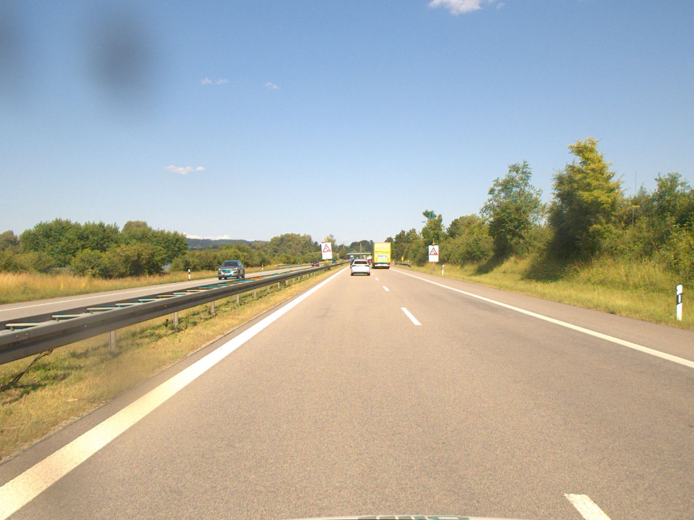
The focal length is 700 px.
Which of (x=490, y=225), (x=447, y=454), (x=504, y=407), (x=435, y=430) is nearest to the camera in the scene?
(x=447, y=454)

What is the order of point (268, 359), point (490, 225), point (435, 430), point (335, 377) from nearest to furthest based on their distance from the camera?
point (435, 430) → point (335, 377) → point (268, 359) → point (490, 225)

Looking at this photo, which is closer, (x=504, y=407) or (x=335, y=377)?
(x=504, y=407)

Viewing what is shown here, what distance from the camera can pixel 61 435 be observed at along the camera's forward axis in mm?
6167

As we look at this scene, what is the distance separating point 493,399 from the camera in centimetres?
765

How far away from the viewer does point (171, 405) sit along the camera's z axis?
24.3 ft

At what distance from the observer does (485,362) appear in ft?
33.7

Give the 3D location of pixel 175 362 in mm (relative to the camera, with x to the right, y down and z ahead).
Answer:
(-2504, 1429, 10357)

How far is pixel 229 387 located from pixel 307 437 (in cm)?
247

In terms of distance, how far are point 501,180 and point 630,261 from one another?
87.2 ft

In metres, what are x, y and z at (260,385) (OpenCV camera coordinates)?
(-1.06, 1.45, 8.60)

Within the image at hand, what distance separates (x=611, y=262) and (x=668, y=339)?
826 inches

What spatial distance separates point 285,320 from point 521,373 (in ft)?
28.0

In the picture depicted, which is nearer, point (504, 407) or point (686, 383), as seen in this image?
point (504, 407)

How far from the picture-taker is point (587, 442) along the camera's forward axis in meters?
5.86

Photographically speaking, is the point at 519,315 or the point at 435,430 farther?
the point at 519,315

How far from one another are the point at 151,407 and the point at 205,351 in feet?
14.1

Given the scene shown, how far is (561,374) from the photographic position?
9.36 metres

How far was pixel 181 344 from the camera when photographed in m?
12.2

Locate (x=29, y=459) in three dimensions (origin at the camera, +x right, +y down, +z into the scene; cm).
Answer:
(-238, 143, 537)

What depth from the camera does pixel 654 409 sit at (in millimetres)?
7127

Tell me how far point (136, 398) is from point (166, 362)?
245 centimetres

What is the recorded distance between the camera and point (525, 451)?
556 centimetres
